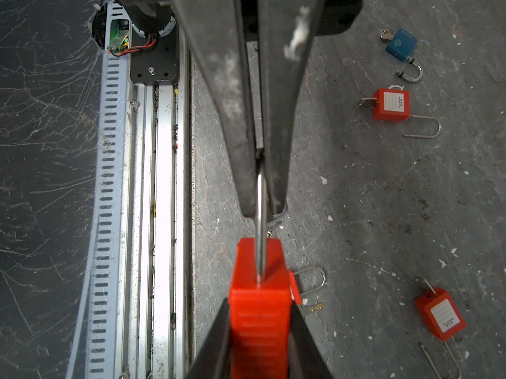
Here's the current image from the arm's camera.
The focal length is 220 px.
Q1. Width of the red lock at 440,314 greater than 90 millimetres?
A1. no

Q2. I want to know how far the red lock at 440,314 is from the camera.
A2. 283 millimetres

